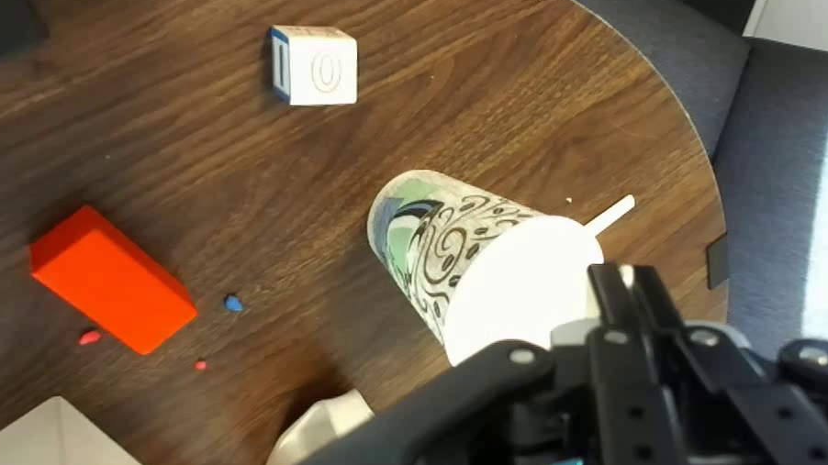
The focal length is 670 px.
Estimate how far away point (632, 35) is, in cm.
134.7
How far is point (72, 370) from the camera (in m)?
0.318
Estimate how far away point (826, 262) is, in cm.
151.7
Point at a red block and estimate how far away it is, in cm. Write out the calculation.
Position in the image: (112, 278)
Edge pixels: (49, 230), (172, 335)
Size in pixels = sqrt((172 - 49)^2 + (335 - 230)^2) = 162 px
True size ≈ 6.6 cm
Depth = focal length * true size / size in pixels = 670 * 6.6 / 162 = 27.3 cm
